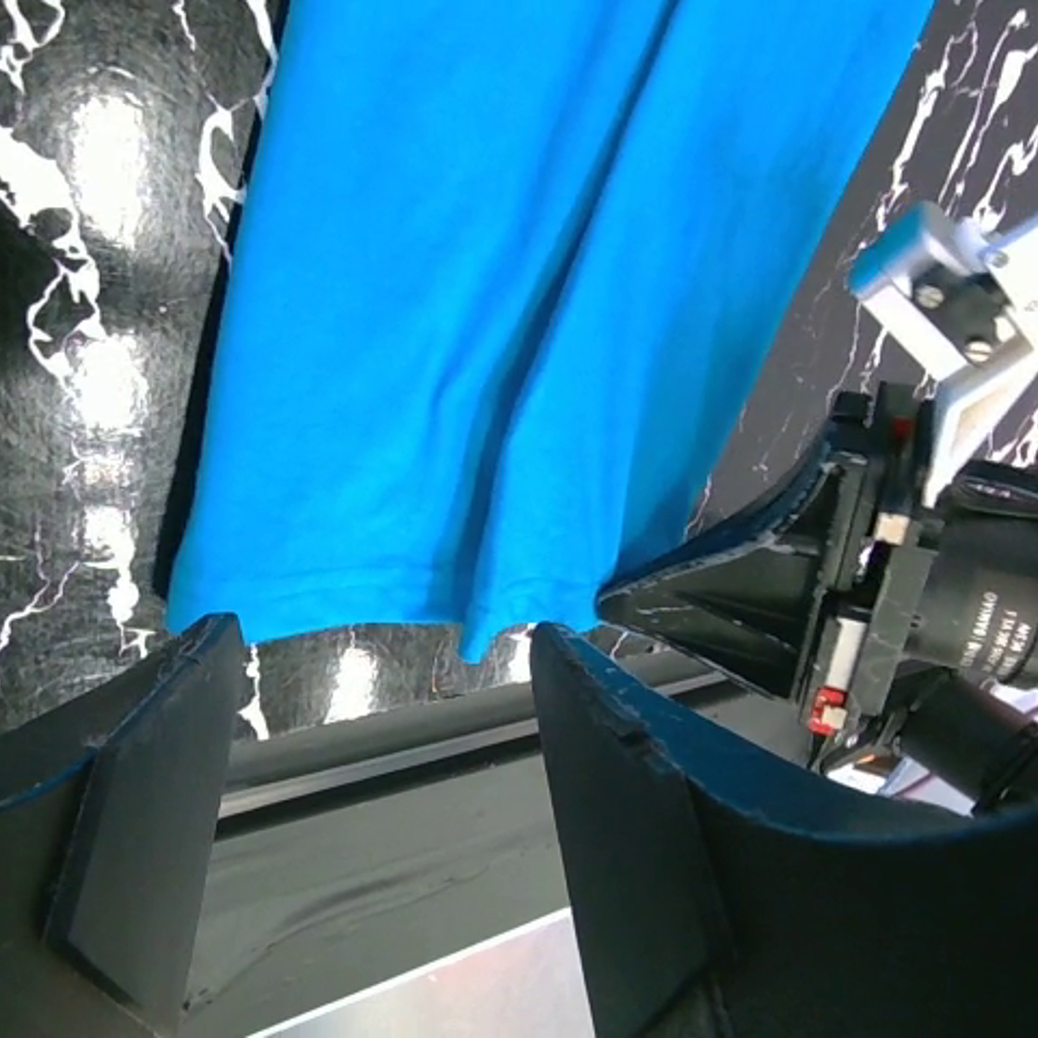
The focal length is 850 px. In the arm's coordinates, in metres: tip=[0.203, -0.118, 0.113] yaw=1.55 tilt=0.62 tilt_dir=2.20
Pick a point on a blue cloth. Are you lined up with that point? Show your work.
Blue cloth: pixel (535, 221)
Spot straight below the gripper: (206, 441)
Error right in the image ≈ 0.107 m
Error up in the image ≈ 0.047 m
Image right, in the arm's axes = (cos(yaw), sin(yaw)) = (cos(1.55), sin(1.55)) = (0.021, 1.000)
Image up, in the arm's axes = (-sin(yaw), cos(yaw)) = (-1.000, 0.021)
Move = error right × image right + error up × image up = 0.107 × (0.021, 1.000) + 0.047 × (-1.000, 0.021) = (-0.045, 0.108) m
Target = tip + move = (0.203, -0.118) + (-0.045, 0.108) = (0.158, -0.010) m
Length of the move = √((-0.045)² + 0.108²) = 0.117 m
Lined up (within 0.02 m)? 0.117 ≥ 0.02, so no
